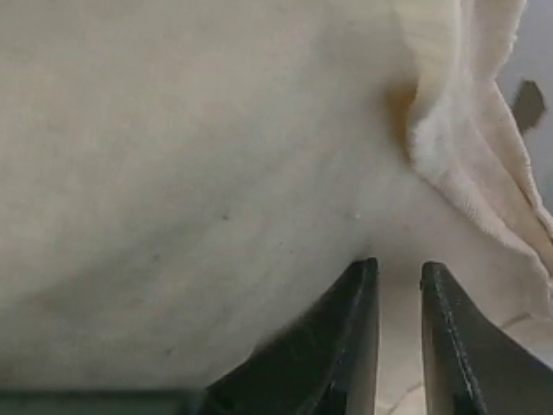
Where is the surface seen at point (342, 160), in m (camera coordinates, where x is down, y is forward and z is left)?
(-0.010, 0.144, -0.014)

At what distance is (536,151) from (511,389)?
3.58 inches

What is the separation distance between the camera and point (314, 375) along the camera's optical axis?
87mm

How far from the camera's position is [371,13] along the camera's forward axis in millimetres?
130

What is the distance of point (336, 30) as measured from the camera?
133mm

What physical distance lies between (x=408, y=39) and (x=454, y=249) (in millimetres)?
47

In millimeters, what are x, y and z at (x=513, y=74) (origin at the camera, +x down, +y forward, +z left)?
(-32, 157, -56)

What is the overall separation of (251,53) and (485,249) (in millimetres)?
64

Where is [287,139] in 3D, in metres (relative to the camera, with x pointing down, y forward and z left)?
(-0.014, 0.142, -0.003)

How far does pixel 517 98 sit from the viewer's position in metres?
0.157

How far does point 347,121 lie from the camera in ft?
0.461

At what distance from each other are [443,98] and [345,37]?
23 millimetres

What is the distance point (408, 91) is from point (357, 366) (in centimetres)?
6.1

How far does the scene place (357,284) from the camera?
127 millimetres

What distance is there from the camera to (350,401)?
87 mm

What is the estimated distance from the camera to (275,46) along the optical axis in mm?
134

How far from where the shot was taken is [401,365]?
0.169 metres
